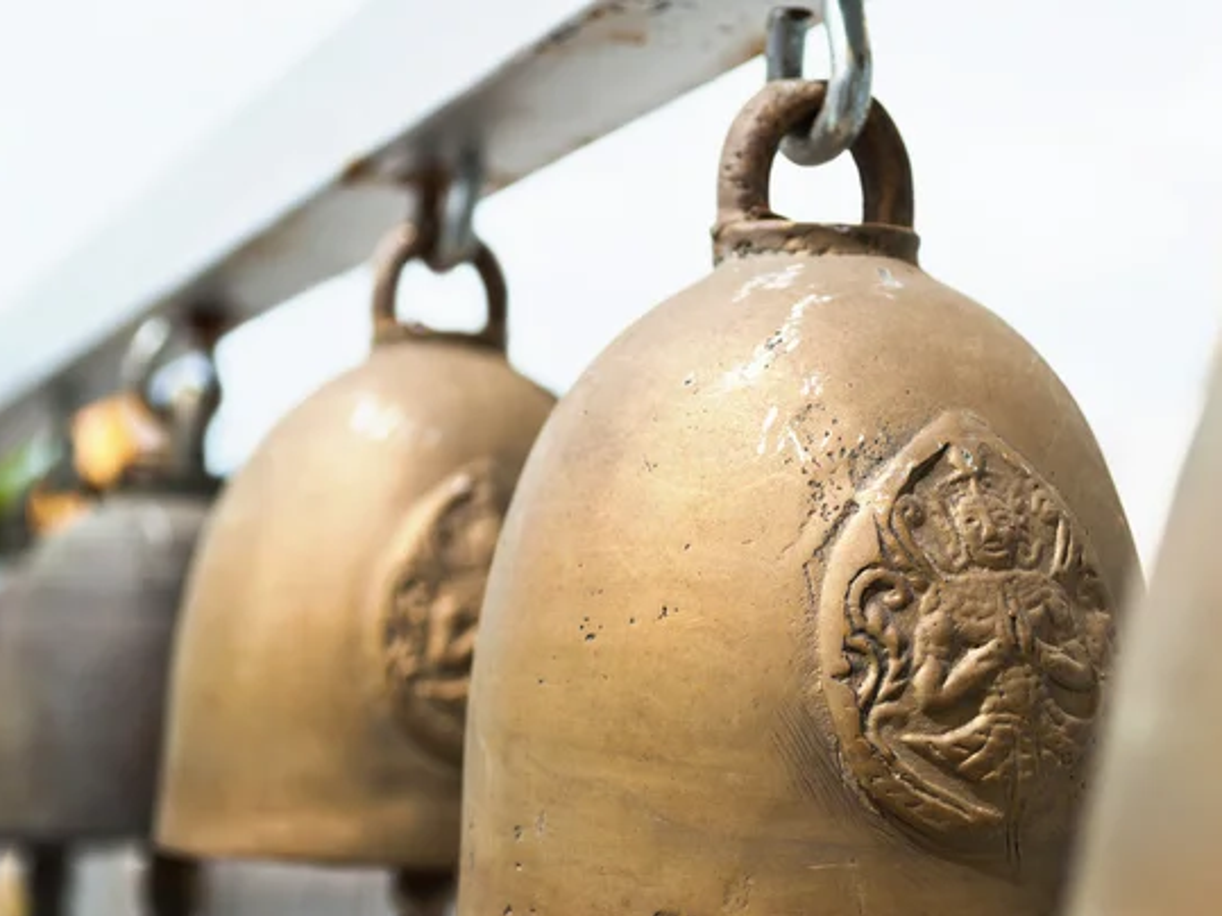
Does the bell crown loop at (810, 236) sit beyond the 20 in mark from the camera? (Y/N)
Y.
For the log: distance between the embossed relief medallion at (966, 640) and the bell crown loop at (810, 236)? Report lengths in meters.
0.160 m.
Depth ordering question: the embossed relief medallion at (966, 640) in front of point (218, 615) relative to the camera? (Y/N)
Y.
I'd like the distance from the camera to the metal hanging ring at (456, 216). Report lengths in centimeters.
140.9 cm.
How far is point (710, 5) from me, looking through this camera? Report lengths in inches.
49.3 in.
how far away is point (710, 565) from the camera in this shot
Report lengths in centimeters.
100.2 cm.
